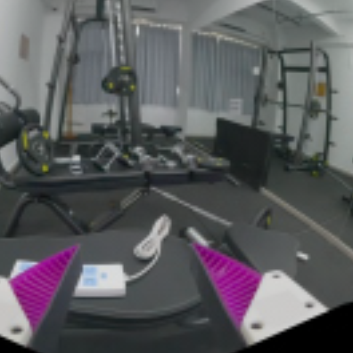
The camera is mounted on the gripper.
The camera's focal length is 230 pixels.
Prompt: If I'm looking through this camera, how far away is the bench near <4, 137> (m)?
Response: It's roughly 0.707m from the lens.

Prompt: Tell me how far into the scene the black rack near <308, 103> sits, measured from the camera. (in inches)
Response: About 128.4in.

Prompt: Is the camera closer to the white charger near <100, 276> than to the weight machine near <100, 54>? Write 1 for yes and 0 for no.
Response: 1

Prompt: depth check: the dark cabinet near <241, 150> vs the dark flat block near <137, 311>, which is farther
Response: Farther: the dark cabinet

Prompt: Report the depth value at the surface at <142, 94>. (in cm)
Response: 465.6cm or so.

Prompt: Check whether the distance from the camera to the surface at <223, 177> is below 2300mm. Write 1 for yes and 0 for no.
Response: 1

